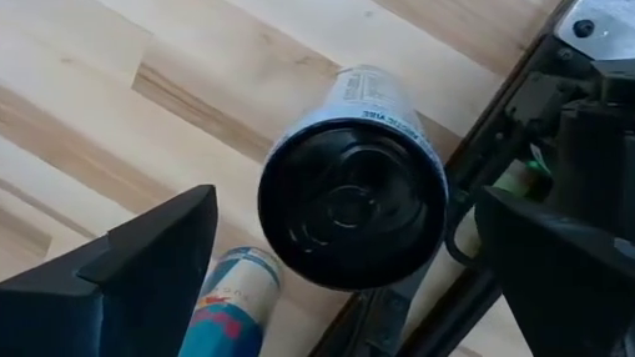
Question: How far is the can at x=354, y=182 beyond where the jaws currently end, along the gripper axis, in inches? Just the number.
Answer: 0.2

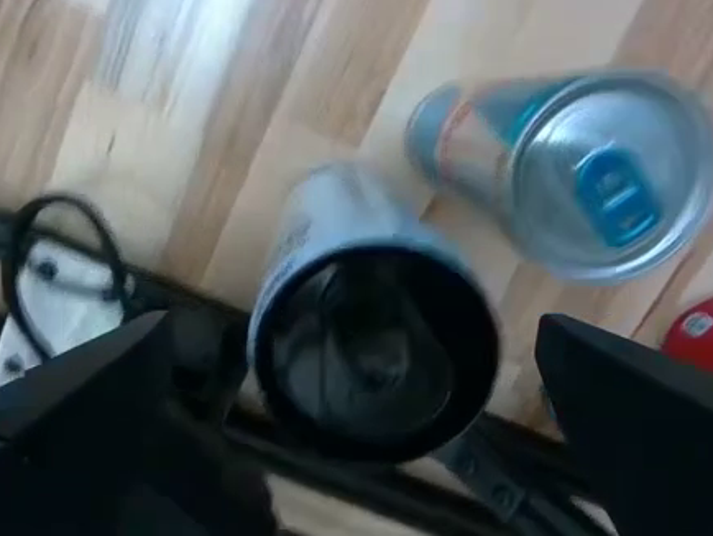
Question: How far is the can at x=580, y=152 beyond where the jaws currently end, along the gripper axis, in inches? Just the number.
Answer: 1.1

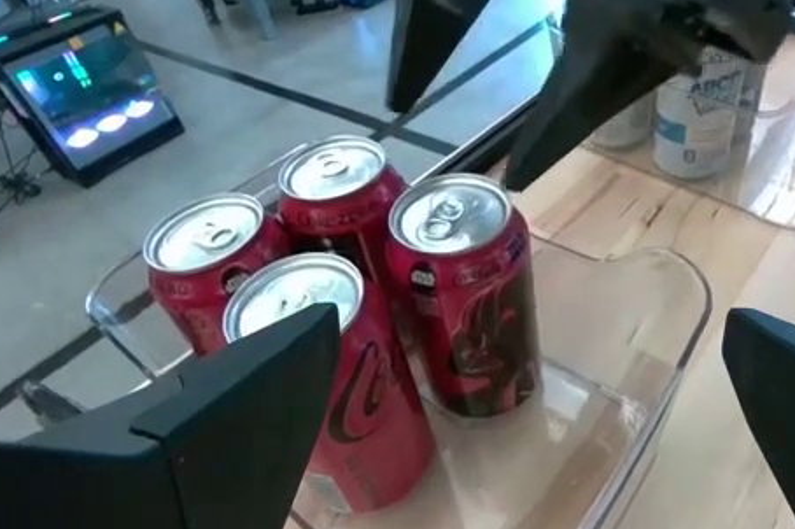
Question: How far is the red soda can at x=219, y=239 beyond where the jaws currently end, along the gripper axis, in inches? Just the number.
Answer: 5.5

